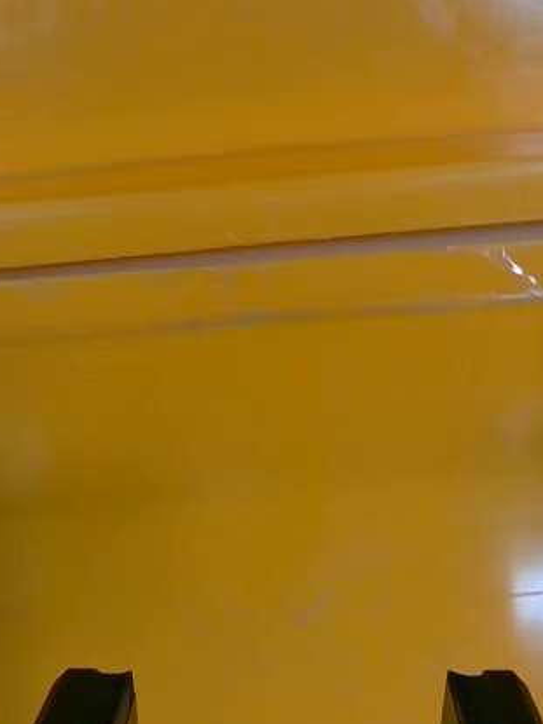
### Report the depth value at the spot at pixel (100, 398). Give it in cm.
24.7 centimeters

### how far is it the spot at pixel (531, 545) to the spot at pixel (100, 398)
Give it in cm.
17.5 centimeters

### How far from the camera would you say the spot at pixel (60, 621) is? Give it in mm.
278 millimeters

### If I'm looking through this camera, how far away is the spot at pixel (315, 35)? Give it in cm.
20.9 centimeters

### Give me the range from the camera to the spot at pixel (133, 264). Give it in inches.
6.6 inches

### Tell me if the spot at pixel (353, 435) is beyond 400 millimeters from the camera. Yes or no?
no

